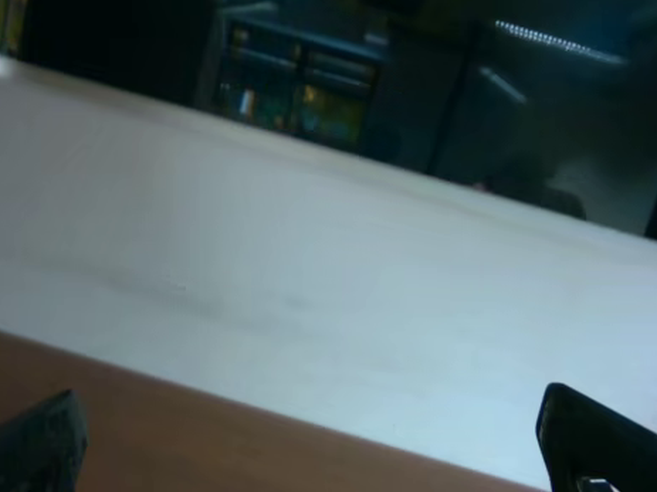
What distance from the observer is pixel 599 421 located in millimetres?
77

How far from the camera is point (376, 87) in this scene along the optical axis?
624 mm

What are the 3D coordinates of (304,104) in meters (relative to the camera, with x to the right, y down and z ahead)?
(-0.033, -0.192, 0.625)

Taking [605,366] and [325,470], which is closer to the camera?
[325,470]

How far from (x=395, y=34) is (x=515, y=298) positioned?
39.2 centimetres

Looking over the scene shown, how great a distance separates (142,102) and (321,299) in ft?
1.176

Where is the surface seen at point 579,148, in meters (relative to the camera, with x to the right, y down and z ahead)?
(0.342, -0.133, 0.634)

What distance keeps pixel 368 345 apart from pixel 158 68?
0.479 metres

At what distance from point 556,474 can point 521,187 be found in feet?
1.983

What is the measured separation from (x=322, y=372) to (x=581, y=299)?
0.370 meters

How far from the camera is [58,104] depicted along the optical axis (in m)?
0.606

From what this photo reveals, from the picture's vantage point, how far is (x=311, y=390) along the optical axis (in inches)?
26.20

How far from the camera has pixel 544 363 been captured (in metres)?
0.651

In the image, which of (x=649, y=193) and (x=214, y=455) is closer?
(x=214, y=455)

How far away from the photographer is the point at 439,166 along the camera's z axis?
635mm

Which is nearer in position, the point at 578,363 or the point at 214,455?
the point at 214,455

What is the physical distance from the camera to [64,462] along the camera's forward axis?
8.6 centimetres

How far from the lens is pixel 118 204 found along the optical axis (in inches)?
24.67

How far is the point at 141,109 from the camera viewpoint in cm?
60.7

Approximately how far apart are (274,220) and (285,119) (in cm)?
13.8

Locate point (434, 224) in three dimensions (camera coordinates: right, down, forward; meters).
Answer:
(0.142, -0.028, 0.622)
